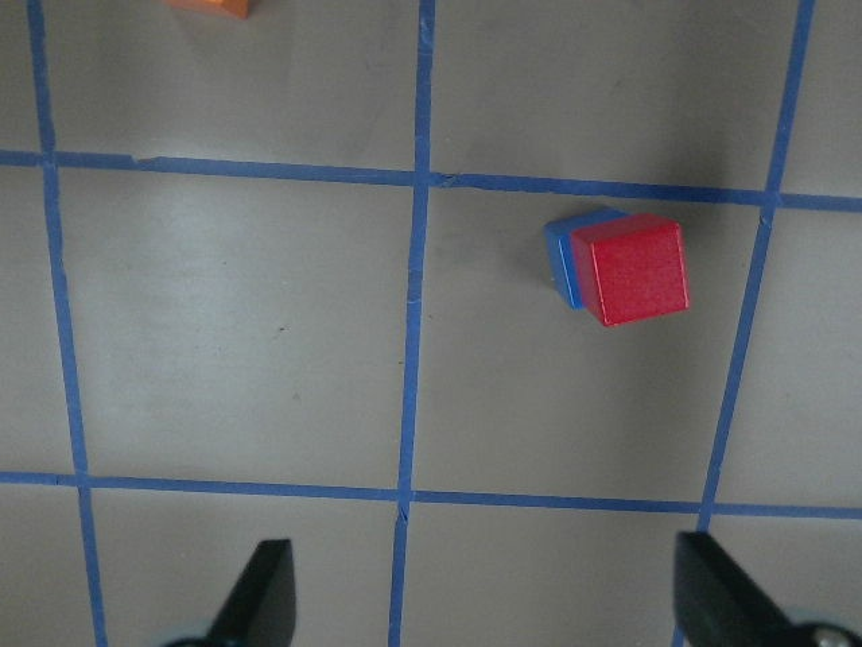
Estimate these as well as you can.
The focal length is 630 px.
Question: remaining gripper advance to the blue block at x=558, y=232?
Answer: 245 mm or so.

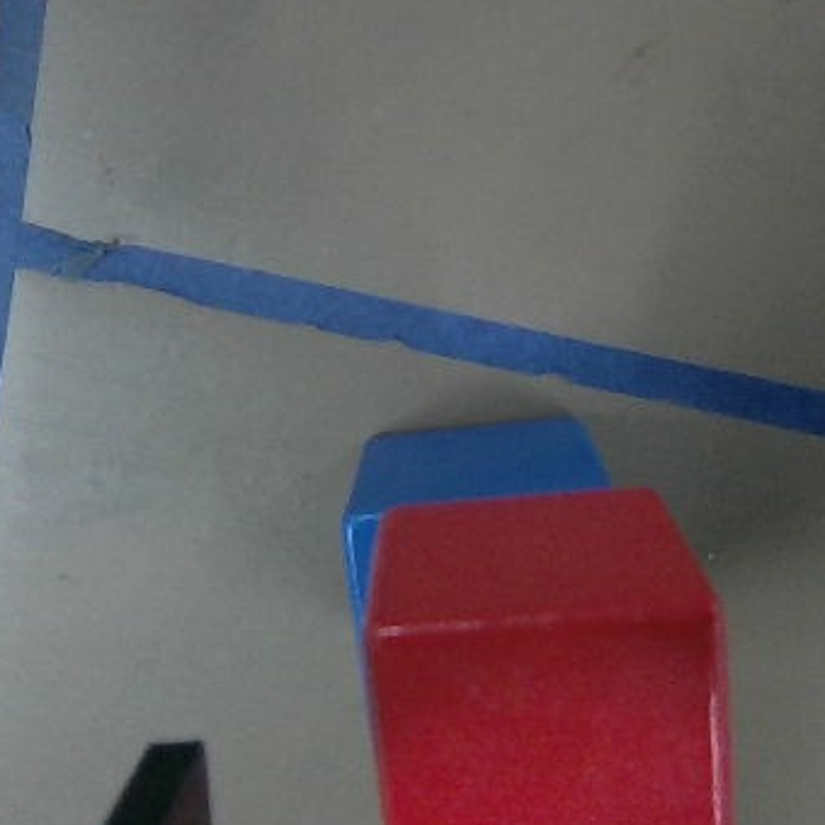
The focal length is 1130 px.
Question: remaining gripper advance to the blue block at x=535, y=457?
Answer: 65 mm or so.

